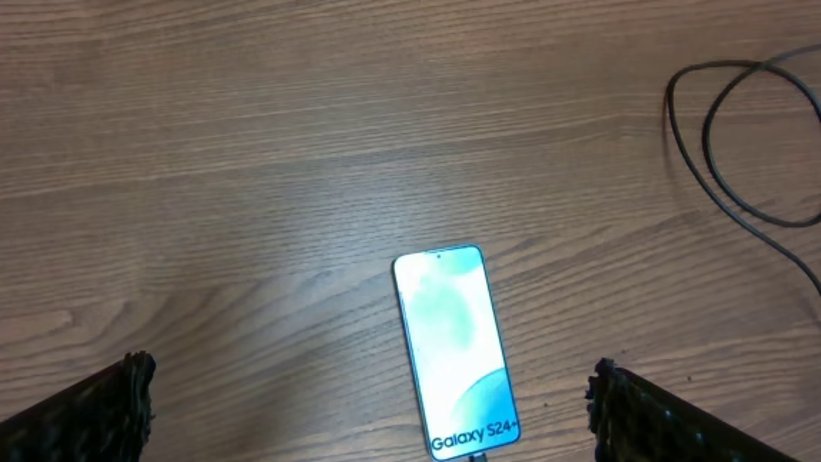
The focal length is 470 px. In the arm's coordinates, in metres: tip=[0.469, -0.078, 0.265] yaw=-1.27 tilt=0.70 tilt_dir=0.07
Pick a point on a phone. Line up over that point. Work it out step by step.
Phone: at (462, 379)
Spot straight below the gripper: (306, 342)
Offset right in the image ≈ 0.120 m
Offset up in the image ≈ -0.027 m
Image right, in the arm's axes = (cos(yaw), sin(yaw)) = (cos(-1.27), sin(-1.27)) = (0.296, -0.955)
Image up, in the arm's axes = (-sin(yaw), cos(yaw)) = (0.955, 0.296)
Move = offset right × image right + offset up × image up = 0.120 × (0.296, -0.955) + (-0.027) × (0.955, 0.296) = (0.010, -0.123) m
Goal = tip + move = (0.469, -0.078) + (0.010, -0.123) = (0.479, -0.201) m
Length of the move = √(0.010² + (-0.123)²) = 0.123 m
Lined up before the move (within 0.02 m)? 0.123 ≥ 0.02, so no
